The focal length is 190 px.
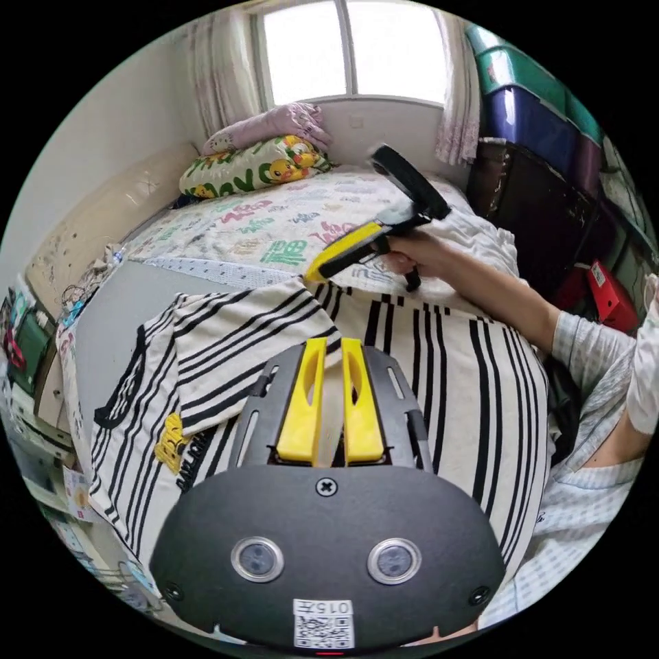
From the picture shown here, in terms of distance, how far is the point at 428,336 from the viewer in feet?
1.09

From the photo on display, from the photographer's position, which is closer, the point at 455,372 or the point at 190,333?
the point at 455,372

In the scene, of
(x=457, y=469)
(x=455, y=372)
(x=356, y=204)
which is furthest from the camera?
(x=356, y=204)

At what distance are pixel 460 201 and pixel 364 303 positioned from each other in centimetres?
129.3

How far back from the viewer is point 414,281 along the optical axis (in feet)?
1.25

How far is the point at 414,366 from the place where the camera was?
30.6 cm

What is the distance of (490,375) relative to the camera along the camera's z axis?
28.0 centimetres

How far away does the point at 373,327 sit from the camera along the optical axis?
1.163 feet

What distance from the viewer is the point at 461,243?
0.46 m

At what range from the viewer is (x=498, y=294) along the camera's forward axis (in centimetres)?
32.4

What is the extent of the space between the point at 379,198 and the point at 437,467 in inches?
43.52

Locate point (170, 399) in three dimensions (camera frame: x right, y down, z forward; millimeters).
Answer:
(-338, 131, 307)

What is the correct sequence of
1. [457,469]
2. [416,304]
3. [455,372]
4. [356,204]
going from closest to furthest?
[457,469], [455,372], [416,304], [356,204]

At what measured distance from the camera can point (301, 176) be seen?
127.9 centimetres

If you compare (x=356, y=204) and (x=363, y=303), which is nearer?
(x=363, y=303)

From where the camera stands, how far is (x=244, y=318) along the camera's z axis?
390 mm

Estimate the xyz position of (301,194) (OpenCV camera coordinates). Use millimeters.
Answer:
(-180, -843, 958)

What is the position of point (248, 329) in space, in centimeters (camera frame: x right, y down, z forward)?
(-17.6, -1.5, 38.3)

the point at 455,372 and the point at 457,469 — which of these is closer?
the point at 457,469

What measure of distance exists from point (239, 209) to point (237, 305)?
0.93 metres

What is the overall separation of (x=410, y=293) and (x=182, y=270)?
79.5 cm

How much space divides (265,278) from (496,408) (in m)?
0.60

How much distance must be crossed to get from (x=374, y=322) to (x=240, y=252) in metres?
0.54
